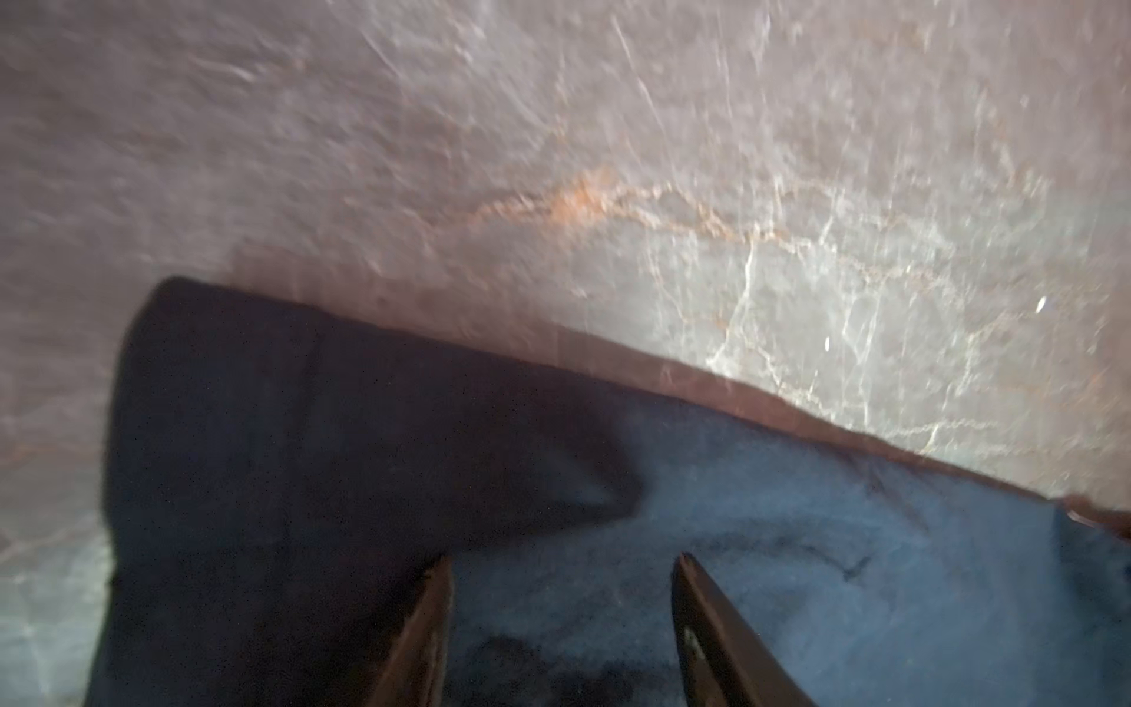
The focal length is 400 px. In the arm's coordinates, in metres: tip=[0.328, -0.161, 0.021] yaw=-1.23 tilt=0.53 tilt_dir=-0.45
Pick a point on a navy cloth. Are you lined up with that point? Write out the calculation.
Navy cloth: at (324, 450)
Where the gripper would land: (539, 548)
Gap right in the picture ≈ -0.048 m
Gap up in the picture ≈ 0.032 m
Picture right, in the arm's axes = (cos(yaw), sin(yaw)) = (cos(-1.23), sin(-1.23)) = (0.334, -0.942)
Picture up, in the arm's axes = (-sin(yaw), cos(yaw)) = (0.942, 0.334)
Move = gap right * picture right + gap up * picture up = -0.048 * (0.334, -0.942) + 0.032 * (0.942, 0.334) = (0.014, 0.056) m
New position = tip + move = (0.328, -0.161) + (0.014, 0.056) = (0.342, -0.105) m
Distance to move = sqrt(0.014^2 + 0.056^2) = 0.058 m
Lined up (within 0.02 m)? 0.058 >= 0.02, so no
